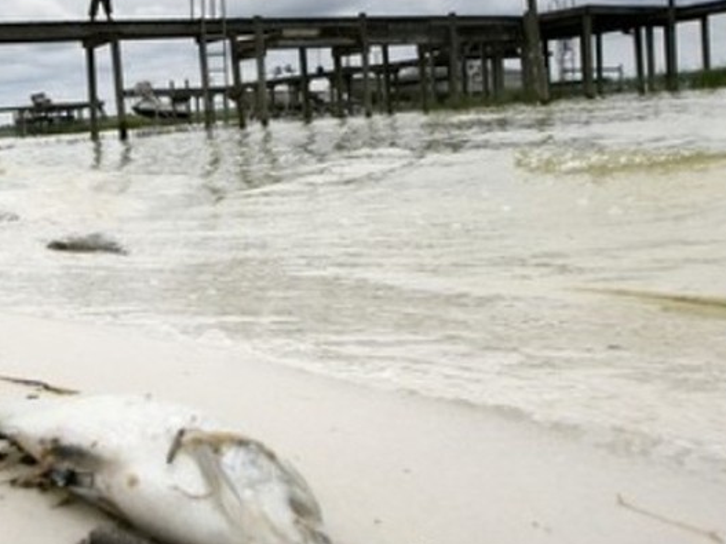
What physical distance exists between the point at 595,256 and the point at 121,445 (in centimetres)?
399

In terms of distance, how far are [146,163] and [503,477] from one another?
13316mm

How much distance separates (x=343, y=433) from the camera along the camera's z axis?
2.30 meters

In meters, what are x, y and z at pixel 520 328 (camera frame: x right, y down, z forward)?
(0.59, 0.21, 3.61)

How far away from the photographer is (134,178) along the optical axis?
11891 mm

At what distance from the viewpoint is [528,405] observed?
2.66m

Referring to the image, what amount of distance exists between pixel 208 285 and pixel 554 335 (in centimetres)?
189

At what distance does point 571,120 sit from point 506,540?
52.8ft

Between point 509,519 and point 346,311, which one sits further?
point 346,311

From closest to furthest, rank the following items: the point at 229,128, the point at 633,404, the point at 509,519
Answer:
the point at 509,519 < the point at 633,404 < the point at 229,128

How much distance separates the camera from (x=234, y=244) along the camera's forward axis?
237 inches

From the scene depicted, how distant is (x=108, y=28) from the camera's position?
69.2 ft

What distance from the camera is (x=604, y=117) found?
56.0 ft

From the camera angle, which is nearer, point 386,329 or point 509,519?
point 509,519

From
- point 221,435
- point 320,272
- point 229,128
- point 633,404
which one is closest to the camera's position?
point 221,435

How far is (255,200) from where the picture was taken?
850cm

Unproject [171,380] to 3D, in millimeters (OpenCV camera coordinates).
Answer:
(-616, 348, 2705)

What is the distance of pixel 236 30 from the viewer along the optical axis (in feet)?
81.9

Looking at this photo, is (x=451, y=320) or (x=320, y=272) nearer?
(x=451, y=320)

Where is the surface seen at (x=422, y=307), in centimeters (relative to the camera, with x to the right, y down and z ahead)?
(24, 15, 400)

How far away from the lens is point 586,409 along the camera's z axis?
8.64 feet

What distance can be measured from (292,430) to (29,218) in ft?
20.9

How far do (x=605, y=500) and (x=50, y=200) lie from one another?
337 inches
